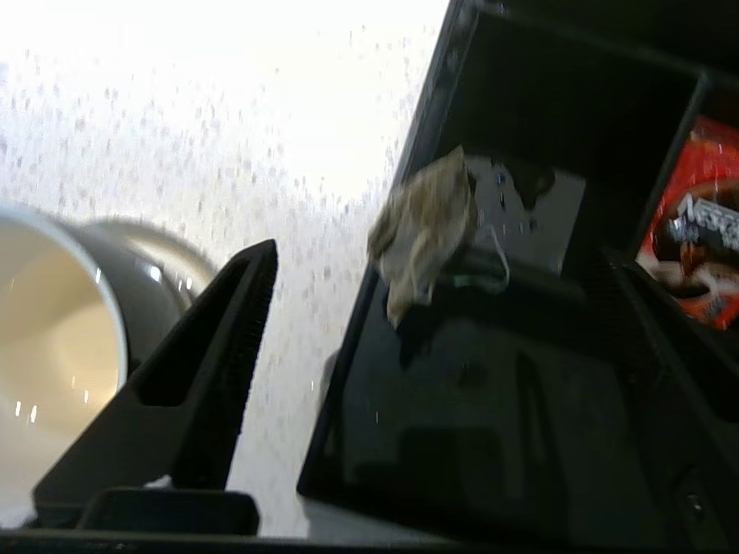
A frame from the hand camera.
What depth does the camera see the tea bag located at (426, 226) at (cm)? Looks like 14.4 centimeters.
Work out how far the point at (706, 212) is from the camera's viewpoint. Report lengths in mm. Roughly 179 millimeters.
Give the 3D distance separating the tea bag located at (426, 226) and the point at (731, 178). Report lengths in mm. ~121 millimeters
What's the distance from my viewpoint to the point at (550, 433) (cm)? I'd estimate 21.8 centimeters.
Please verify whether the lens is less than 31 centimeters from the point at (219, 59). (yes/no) yes
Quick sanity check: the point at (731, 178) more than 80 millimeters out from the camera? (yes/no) yes
